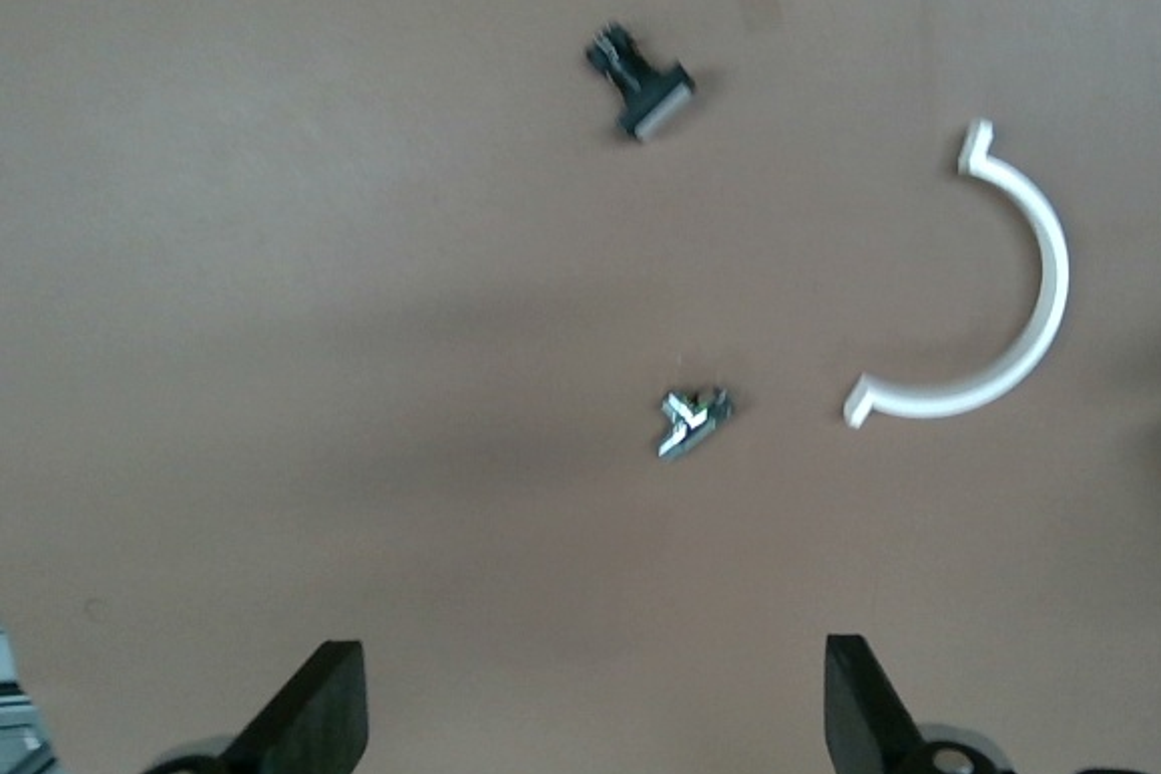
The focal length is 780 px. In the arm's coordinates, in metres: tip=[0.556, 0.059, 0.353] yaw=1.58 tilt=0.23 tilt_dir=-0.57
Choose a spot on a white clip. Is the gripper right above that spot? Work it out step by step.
White clip: pixel (1055, 280)
Spot straight below the gripper: (701, 304)
Offset right in the image ≈ 0.213 m
Offset up in the image ≈ 0.018 m
Image right, in the arm's axes = (cos(yaw), sin(yaw)) = (cos(1.58), sin(1.58)) = (-0.009, 1.000)
Image up, in the arm's axes = (-sin(yaw), cos(yaw)) = (-1.000, -0.009)
Move = offset right · image right + offset up · image up = 0.213 · (-0.009, 1.000) + 0.018 · (-1.000, -0.009) = (-0.020, 0.213) m
New position = tip + move = (0.556, 0.059) + (-0.020, 0.213) = (0.536, 0.272) m
Length of the move = √((-0.020)² + 0.213²) = 0.214 m
Lined up (within 0.02 m)? 0.214 ≥ 0.02, so no
